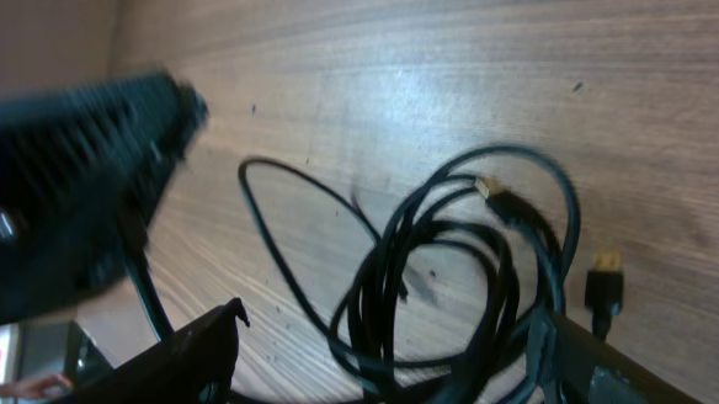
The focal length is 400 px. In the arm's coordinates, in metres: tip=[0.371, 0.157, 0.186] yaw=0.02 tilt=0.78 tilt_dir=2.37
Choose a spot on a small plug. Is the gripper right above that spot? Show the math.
Small plug: pixel (605, 275)
Where the gripper would land: (566, 261)
Gap right in the picture ≈ 0.022 m
Gap up in the picture ≈ -0.006 m
Picture right, in the arm's axes = (cos(yaw), sin(yaw)) = (cos(0.02), sin(0.02)) = (1.000, 0.020)
Picture up, in the arm's axes = (-sin(yaw), cos(yaw)) = (-0.020, 1.000)
Move = gap right * picture right + gap up * picture up = 0.022 * (1.000, 0.020) + (-0.006) * (-0.020, 1.000) = (0.022, -0.006) m
New position = tip + move = (0.371, 0.157) + (0.022, -0.006) = (0.393, 0.151) m
Length of the move = sqrt(0.022^2 + (-0.006)^2) = 0.023 m
Lined up (within 0.02 m)? 0.023 >= 0.02, so no
